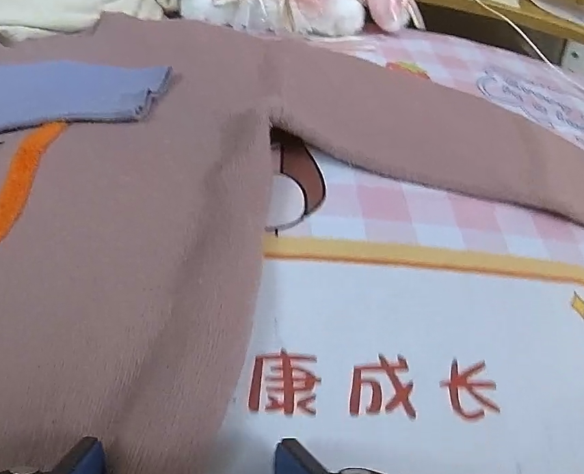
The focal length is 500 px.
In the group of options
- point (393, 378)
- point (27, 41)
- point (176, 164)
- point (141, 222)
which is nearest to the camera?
point (393, 378)

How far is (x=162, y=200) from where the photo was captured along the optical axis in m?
0.238

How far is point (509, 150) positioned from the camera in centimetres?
31.1

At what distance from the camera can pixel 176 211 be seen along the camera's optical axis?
23.3cm

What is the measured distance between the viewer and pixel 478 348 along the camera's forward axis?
204mm

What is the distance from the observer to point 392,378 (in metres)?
0.190

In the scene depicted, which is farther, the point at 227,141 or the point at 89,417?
the point at 227,141

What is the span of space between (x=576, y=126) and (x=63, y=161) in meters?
0.387

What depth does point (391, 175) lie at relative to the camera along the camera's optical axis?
0.283 meters

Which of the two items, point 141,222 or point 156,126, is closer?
point 141,222

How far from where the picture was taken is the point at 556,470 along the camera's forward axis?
166 millimetres

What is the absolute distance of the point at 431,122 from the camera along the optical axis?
1.059ft

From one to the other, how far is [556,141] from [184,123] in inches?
10.08

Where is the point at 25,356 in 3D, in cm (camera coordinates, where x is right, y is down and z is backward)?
(-10.0, 4.4, -17.0)

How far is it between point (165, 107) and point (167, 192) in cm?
8.4

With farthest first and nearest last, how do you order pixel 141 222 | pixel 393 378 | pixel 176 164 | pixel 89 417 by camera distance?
pixel 176 164 > pixel 141 222 > pixel 393 378 > pixel 89 417

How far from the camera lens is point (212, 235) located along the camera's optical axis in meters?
0.220

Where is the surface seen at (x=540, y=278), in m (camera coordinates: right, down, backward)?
(0.128, 0.015, -0.240)

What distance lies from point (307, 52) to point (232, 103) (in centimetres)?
10.3

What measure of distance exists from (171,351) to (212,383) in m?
0.021

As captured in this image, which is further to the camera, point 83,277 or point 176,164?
point 176,164

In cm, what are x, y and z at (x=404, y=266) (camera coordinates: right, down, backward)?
(5.2, 1.2, -23.4)

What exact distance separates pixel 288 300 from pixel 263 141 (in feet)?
0.304
